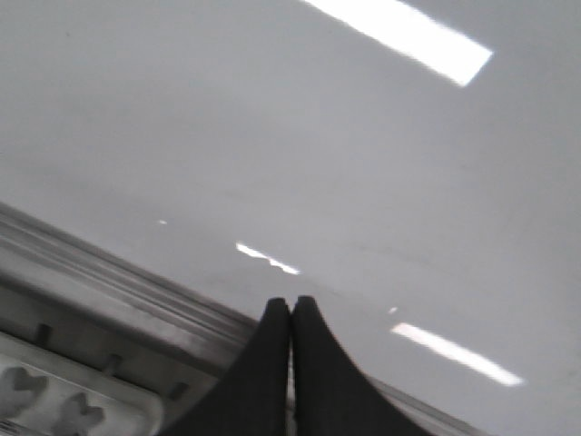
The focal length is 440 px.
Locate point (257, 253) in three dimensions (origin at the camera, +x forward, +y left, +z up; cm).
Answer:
(15.4, 1.3, -1.6)

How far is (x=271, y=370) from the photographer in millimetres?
80

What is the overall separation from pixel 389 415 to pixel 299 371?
0.067ft

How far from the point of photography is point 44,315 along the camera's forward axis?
0.143 m

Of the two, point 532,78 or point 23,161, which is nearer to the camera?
point 23,161

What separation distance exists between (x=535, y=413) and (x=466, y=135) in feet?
0.371

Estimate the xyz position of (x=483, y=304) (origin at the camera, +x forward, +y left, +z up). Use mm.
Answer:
(171, -72, -37)

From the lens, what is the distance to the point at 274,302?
0.107 meters

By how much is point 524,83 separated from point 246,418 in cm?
16.3

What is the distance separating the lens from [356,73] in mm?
158

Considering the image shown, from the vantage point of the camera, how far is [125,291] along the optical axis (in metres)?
0.143

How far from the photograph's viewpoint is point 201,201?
0.150m

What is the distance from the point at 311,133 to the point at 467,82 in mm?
63

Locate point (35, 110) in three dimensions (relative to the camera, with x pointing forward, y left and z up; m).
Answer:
(0.139, 0.080, 0.030)

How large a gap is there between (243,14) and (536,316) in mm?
157

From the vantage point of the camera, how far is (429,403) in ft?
0.551

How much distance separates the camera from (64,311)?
139 millimetres

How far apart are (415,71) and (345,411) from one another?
13.0 centimetres

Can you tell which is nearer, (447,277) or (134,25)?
(134,25)

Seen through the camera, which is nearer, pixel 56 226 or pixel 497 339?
pixel 56 226

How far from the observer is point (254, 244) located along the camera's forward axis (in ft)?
0.504
